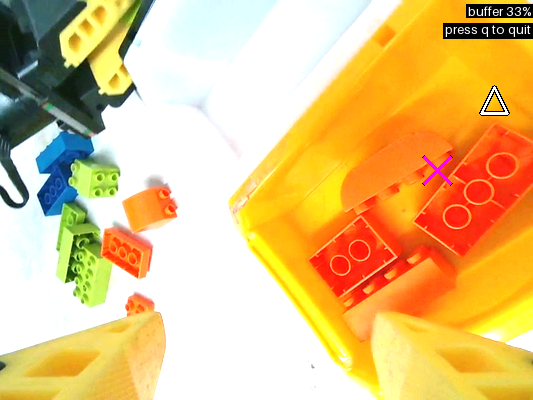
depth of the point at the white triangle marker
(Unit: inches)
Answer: The point at the white triangle marker sits about 6.9 in away.
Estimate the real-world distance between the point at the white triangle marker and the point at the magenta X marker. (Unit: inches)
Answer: Just about 1.8 in.
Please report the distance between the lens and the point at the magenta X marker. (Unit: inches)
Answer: I'd estimate 7.5 in.
